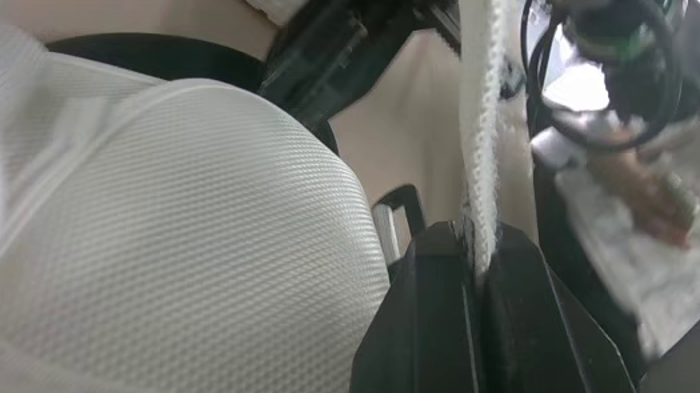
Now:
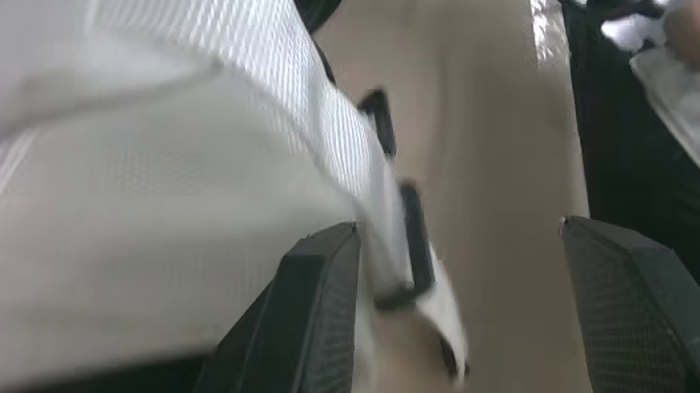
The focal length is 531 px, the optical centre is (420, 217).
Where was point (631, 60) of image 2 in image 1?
[557, 175]
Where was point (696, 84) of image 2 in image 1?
[611, 207]
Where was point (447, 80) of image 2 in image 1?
[431, 177]
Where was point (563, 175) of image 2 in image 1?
hidden
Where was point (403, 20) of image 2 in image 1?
[396, 112]
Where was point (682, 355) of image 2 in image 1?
on the gripper
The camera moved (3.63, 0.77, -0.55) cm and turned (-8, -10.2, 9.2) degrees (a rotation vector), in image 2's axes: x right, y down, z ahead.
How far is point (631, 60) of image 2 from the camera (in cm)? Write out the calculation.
Match in image 1: (557, 175)
Lens distortion: small
Without the rotation = (557, 175) rotated by (8, 10.2, -9.2) degrees = (653, 62)
Parallax in x = 653 − 631 = 22 px
Pixels from centre = 653 − 420 = 233 px
Depth = (focal length × move right − pixels from centre × move ahead) ÷ parallax = (531 × 3.63 − 233 × (-0.55)) ÷ 22 = (1927.53 − (-128.15)) ÷ 22 = 2055.68 ÷ 22 = 93.4 cm
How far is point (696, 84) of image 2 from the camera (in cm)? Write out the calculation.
Match in image 1: (611, 207)
Lens distortion: small
Without the rotation = (611, 207) rotated by (8, 10.2, -9.2) degrees = (720, 86)
Parallax in x = 720 − 696 = 24 px
Pixels from centre = 720 − 420 = 300 px
Depth = (focal length × move right − pixels from centre × move ahead) ÷ parallax = (531 × 3.63 − 300 × (-0.55)) ÷ 24 = (1927.53 − (-165)) ÷ 24 = 2092.53 ÷ 24 = 87.2 cm
